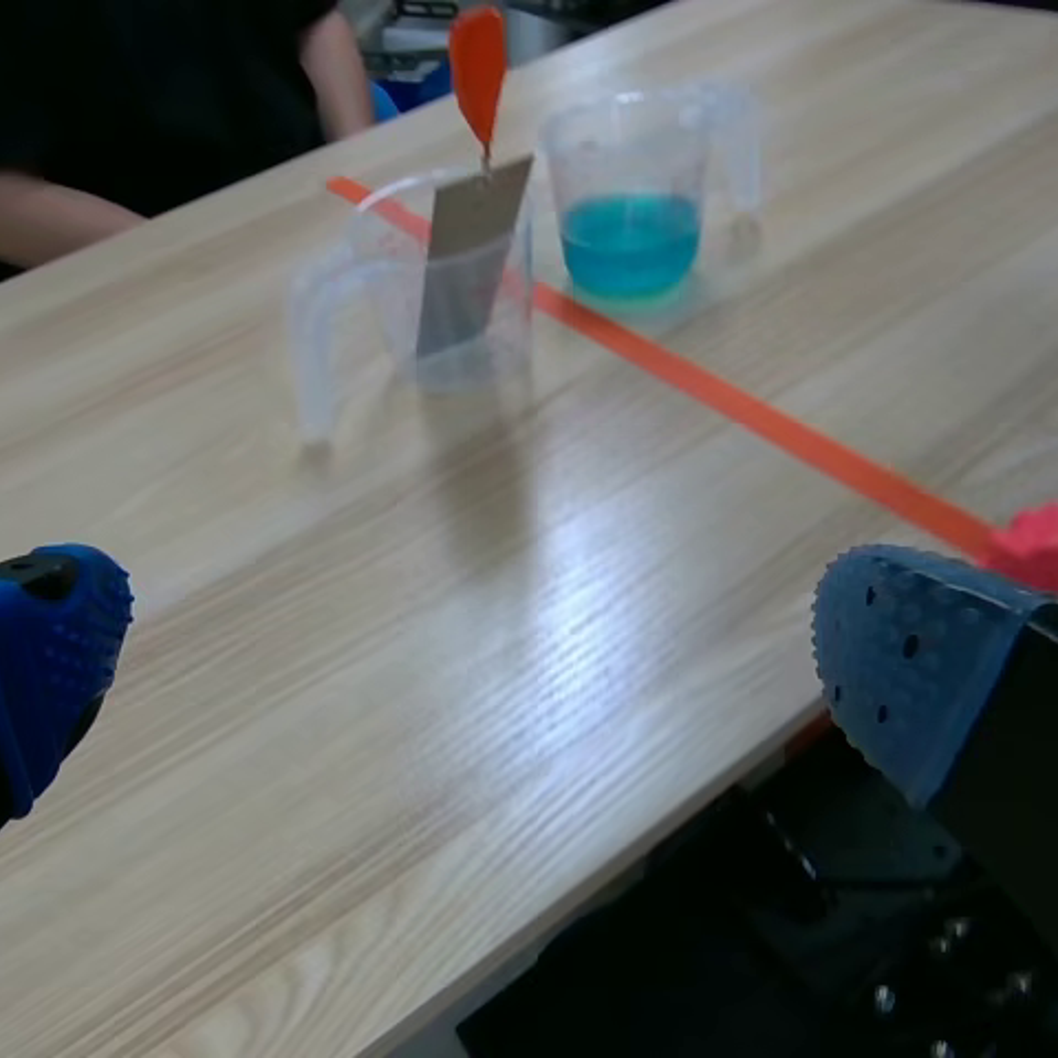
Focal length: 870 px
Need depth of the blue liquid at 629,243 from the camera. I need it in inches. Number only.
18.5
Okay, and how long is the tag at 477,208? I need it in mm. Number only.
85
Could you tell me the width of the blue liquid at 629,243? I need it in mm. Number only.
73
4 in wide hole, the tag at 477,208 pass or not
Yes
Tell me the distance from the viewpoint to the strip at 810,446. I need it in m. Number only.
0.389
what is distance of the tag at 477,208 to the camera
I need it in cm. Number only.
40.0
